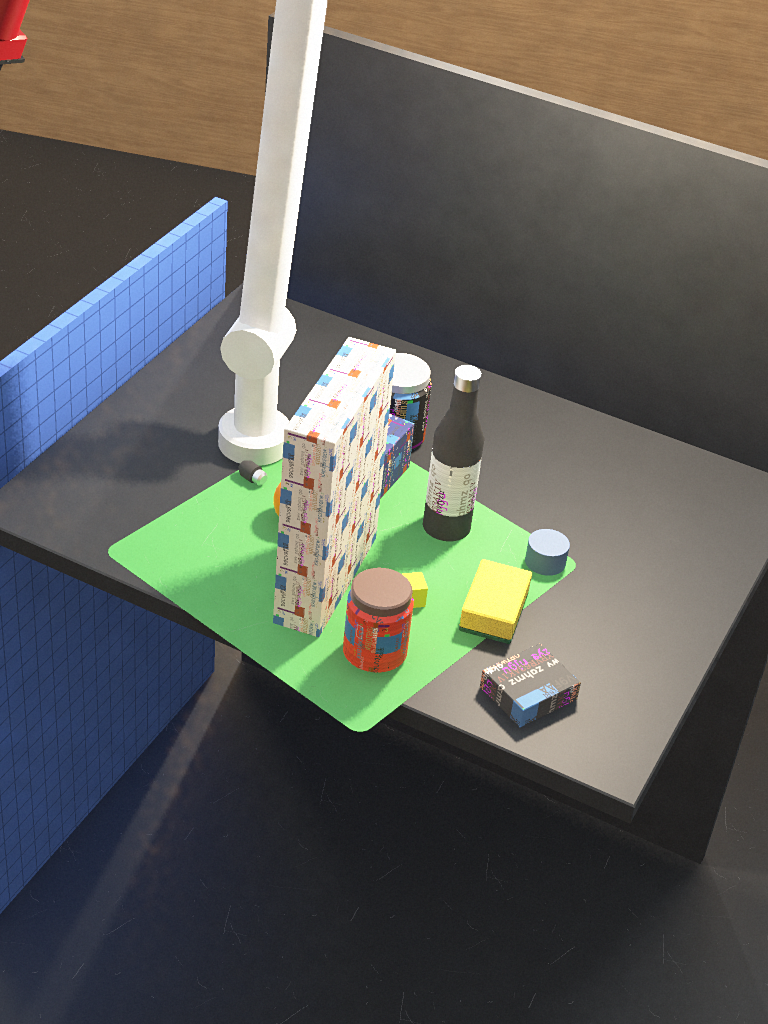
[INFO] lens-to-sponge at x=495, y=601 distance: 6 feet
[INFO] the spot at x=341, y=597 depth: 6 feet
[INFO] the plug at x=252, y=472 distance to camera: 7 feet
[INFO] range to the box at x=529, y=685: 6 feet
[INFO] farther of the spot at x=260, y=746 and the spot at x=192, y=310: the spot at x=260, y=746
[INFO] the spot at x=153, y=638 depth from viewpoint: 9 feet
